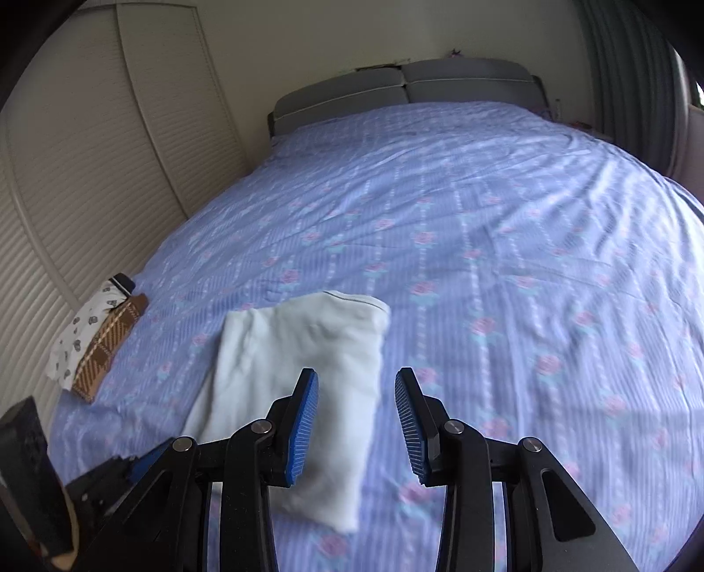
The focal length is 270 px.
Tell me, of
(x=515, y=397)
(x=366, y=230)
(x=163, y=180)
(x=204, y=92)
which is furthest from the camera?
(x=204, y=92)

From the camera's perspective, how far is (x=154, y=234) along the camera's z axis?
1.18m

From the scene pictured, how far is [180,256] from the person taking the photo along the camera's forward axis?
534 mm

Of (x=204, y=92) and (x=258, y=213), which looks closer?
(x=258, y=213)

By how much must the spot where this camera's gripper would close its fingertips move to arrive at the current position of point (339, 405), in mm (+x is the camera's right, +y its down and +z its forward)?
(-13, 39, 60)

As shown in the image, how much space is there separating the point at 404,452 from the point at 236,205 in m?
0.72

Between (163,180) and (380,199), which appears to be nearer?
(380,199)

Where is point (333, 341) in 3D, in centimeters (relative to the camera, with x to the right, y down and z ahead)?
(-1.9, 3.3, 22.8)

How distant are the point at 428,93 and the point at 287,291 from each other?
1.63 metres

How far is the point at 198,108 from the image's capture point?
133.9 centimetres

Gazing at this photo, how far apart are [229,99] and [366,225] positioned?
2275mm

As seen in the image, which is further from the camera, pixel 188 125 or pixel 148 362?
pixel 188 125

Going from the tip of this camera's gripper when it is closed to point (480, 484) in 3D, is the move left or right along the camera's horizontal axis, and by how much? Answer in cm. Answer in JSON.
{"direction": "right", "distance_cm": 3.0}

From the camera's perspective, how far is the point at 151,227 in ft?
3.77

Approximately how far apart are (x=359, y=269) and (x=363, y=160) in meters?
0.47

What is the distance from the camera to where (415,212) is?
34.7 centimetres

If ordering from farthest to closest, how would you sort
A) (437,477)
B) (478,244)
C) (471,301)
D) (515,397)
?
1. (478,244)
2. (471,301)
3. (515,397)
4. (437,477)

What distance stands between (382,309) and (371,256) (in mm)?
92

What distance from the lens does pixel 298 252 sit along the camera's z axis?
35.3cm

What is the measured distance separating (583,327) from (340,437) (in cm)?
22.2

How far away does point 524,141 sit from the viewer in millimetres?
589

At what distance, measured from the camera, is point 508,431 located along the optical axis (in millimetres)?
149

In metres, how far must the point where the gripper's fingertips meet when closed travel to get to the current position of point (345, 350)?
0.09

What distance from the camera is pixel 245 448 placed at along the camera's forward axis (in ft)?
0.22

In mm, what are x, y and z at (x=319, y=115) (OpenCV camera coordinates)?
(-233, -1192, 1410)

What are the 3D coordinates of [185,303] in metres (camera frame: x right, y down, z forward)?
(-0.268, 0.001, 0.363)

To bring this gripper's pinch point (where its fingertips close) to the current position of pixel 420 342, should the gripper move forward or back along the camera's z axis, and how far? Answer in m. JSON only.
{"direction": "forward", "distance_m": 0.089}
